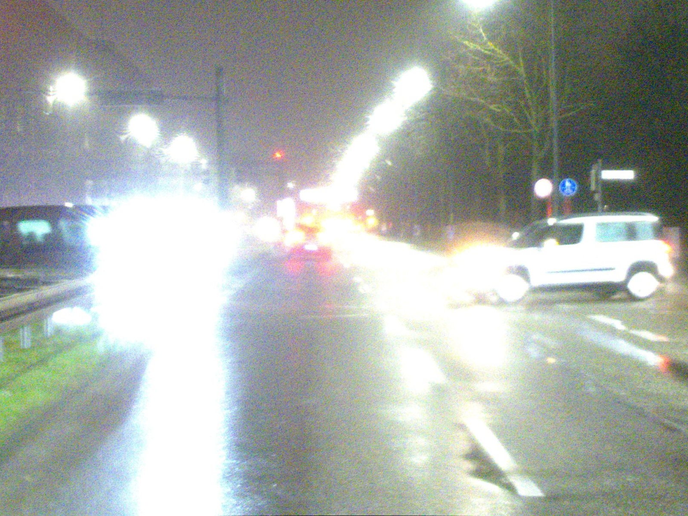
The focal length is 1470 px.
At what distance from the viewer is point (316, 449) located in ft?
34.4

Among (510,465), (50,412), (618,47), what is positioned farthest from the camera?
(618,47)

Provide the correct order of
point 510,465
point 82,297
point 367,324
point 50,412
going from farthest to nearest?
point 367,324 → point 82,297 → point 50,412 → point 510,465

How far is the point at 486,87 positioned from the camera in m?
56.5

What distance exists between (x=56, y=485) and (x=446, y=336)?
11.0 meters

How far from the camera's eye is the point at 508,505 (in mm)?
8251

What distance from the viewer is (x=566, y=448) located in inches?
416

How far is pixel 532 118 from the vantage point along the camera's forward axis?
52.8 metres

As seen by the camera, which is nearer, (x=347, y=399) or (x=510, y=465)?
(x=510, y=465)

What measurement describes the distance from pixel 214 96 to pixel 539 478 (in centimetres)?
3697

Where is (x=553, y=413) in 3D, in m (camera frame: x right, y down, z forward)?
(1.72, 1.27, 12.14)

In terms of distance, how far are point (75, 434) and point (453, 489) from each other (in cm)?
344

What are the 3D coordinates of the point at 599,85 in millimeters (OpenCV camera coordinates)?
(9729, -6512, 56160)

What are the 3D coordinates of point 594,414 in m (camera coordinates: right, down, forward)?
(2.06, 1.28, 12.14)

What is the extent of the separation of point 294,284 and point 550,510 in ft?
113

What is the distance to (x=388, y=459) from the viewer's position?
9930 millimetres

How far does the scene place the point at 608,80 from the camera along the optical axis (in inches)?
2124

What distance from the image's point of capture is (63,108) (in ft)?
150

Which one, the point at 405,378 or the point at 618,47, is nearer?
the point at 405,378

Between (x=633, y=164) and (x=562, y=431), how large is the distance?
1409 inches

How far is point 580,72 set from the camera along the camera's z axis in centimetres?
5831

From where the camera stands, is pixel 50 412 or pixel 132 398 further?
pixel 132 398

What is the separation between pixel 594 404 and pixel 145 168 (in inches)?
1204
